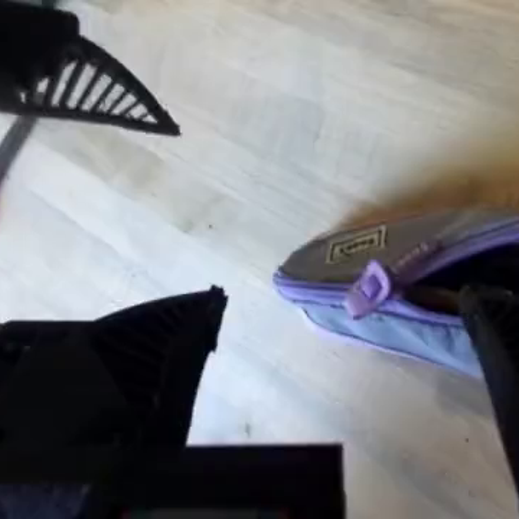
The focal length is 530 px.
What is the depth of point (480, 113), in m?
0.34
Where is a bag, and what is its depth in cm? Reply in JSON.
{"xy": [374, 280], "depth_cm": 25.5}
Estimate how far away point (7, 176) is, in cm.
53.8
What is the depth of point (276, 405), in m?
0.41
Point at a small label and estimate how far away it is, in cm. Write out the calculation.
Location: (364, 242)
Endpoints: (328, 253), (385, 236)
Span in the image = sqrt((385 - 328)^2 + (253 - 236)^2) = 59 px
True span ≈ 3.7 cm
Distance from the camera = focal length * true span / span in the image = 530 * 3.7 / 59 = 33.2 cm
